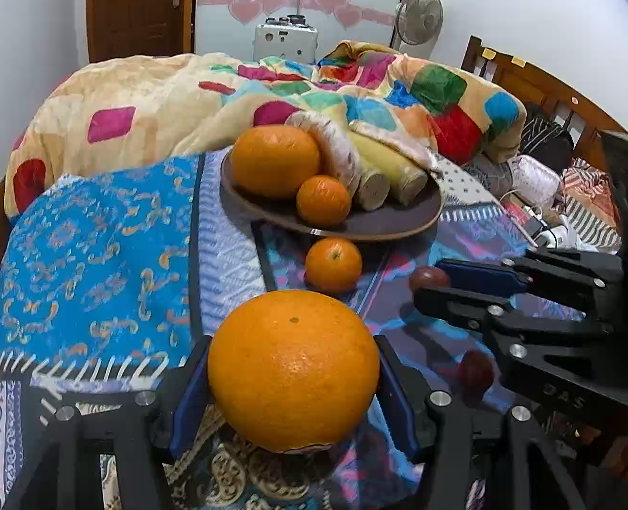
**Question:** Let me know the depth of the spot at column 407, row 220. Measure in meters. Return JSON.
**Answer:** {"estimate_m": 0.219}

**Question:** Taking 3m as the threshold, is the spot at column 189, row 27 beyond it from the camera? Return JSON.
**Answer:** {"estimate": false}

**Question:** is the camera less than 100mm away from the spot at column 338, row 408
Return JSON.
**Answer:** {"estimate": true}

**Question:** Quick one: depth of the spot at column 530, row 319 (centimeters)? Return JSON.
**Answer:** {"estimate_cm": 10.1}

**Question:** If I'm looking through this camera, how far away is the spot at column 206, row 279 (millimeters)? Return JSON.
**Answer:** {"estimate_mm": 171}

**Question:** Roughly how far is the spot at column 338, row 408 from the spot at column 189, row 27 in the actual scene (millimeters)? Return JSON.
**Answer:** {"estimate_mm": 2073}

